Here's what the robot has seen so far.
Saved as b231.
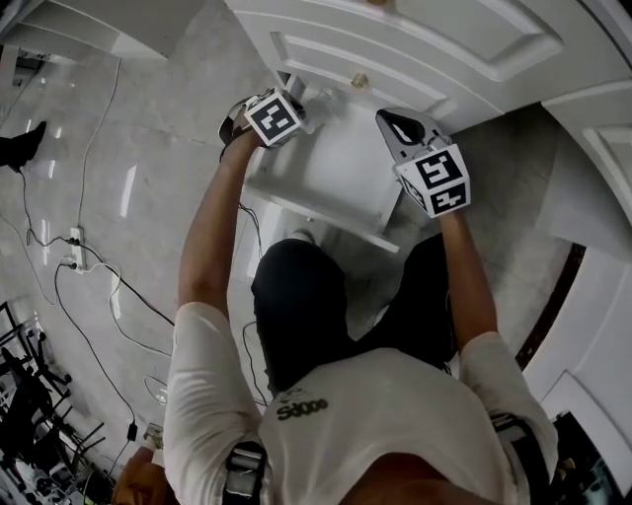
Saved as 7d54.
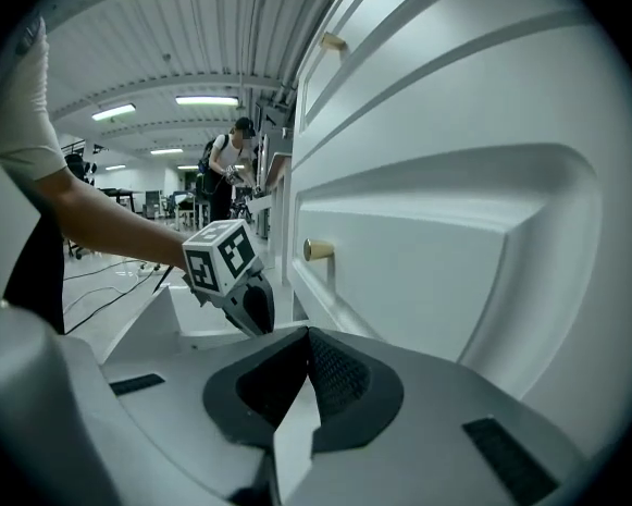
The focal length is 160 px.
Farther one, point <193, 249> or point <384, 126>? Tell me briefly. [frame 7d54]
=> Point <193, 249>, it's more distant.
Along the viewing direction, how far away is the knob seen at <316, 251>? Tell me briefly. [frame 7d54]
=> Roughly 14.4 cm.
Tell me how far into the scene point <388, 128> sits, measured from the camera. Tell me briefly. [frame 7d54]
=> Approximately 8.1 cm.
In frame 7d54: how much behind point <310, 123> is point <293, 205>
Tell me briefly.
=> Estimated 7.4 cm.
